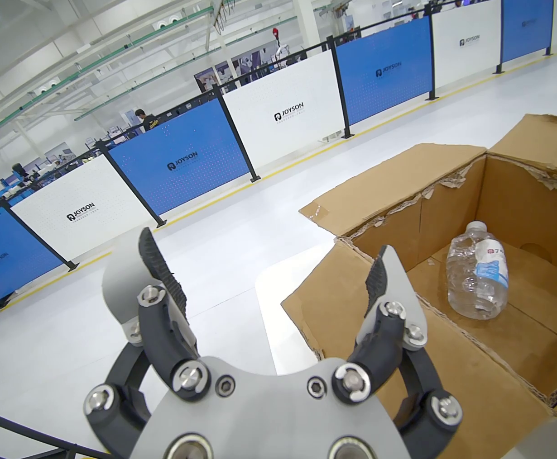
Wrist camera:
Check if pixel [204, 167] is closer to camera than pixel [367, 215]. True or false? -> false
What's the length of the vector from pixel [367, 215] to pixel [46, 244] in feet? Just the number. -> 12.9
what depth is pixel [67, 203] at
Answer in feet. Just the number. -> 8.0
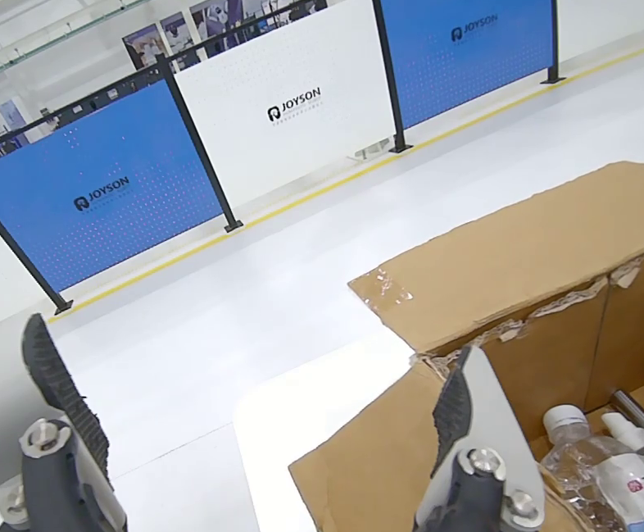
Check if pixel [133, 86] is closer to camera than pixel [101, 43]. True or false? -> true
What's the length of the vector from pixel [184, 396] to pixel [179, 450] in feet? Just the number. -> 0.9
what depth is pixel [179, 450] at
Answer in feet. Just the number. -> 4.2
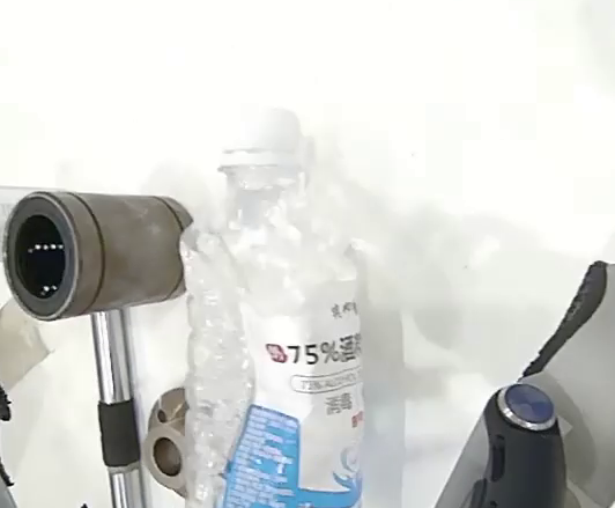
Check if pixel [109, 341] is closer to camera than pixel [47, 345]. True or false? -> true
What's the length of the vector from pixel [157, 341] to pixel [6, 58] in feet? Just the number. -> 0.7
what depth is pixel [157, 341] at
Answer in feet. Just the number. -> 0.9
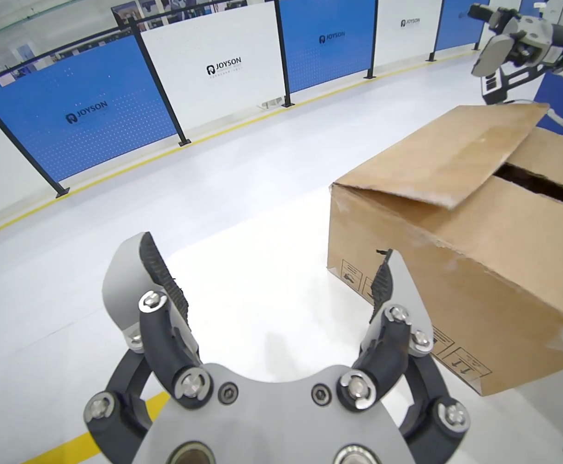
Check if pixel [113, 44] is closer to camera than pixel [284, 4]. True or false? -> true
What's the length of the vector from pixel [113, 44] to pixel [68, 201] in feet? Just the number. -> 4.9
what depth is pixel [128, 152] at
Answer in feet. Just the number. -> 7.6
